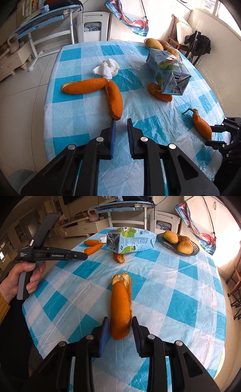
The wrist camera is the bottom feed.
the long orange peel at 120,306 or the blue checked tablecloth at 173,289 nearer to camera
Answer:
The long orange peel, it seems.
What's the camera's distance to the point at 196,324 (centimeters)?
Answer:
The depth is 10.6 cm.
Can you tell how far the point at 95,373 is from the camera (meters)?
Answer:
0.090 m, roughly.
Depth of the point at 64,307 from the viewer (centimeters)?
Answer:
That's 15.1 cm.
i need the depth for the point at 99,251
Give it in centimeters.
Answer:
Close to 23.8 cm.
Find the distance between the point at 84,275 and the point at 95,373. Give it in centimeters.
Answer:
approx 18.6 cm
